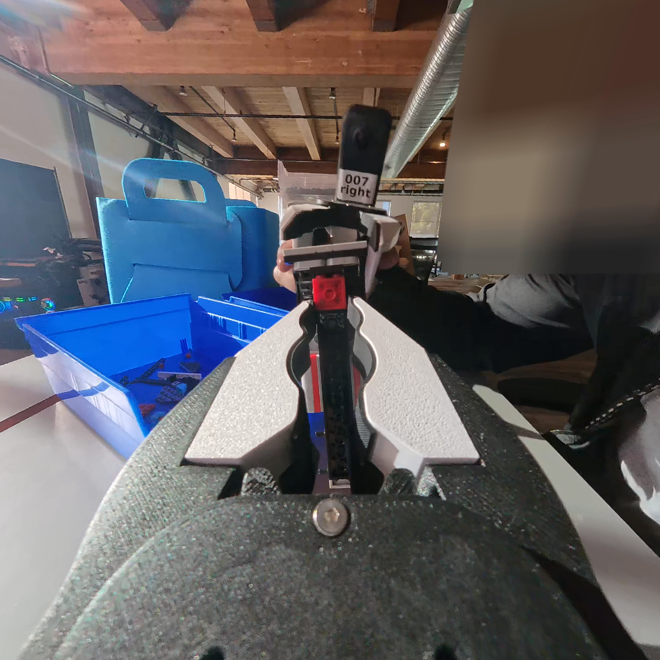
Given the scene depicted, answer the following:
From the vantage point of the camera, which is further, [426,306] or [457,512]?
[426,306]

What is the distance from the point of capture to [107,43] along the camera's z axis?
3.08 meters

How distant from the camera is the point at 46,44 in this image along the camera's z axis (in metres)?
3.12

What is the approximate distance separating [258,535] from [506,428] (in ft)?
0.20

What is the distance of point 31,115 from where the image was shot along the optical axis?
10.844ft

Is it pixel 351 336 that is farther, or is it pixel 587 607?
pixel 351 336

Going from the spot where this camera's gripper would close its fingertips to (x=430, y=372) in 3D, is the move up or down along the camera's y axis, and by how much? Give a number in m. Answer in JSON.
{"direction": "down", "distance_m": 0.030}

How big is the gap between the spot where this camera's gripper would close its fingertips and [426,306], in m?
0.27

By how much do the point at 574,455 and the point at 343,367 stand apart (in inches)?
13.56

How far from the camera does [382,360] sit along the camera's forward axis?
92 mm

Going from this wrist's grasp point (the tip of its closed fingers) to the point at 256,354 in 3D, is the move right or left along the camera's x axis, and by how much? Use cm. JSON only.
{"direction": "left", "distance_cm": 2.5}

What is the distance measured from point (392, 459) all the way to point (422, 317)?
0.34 m

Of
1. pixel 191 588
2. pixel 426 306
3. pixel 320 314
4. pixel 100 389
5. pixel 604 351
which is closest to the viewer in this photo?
pixel 191 588

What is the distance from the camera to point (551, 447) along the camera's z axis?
298mm

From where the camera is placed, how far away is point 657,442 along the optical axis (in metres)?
0.23

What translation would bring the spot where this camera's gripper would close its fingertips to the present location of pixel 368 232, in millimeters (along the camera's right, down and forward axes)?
(31, -63, 72)

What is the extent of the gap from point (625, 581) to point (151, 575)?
0.28 meters

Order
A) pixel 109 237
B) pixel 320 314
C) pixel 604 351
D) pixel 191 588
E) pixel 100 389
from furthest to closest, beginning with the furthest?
pixel 109 237
pixel 604 351
pixel 100 389
pixel 320 314
pixel 191 588

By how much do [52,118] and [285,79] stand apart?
305.6 centimetres

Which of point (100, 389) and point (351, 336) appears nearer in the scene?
point (351, 336)

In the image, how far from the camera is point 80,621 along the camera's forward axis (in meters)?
0.04

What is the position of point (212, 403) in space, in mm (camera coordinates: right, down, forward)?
(-33, 20, 77)

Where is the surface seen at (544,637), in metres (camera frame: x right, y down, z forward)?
(0.029, 0.042, 0.038)

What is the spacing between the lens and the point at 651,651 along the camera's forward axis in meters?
0.15

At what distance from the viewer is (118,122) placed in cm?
417.8

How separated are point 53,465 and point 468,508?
13.67 inches

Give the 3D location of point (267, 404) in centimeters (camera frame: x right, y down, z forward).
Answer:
(-1.7, 2.1, 7.7)
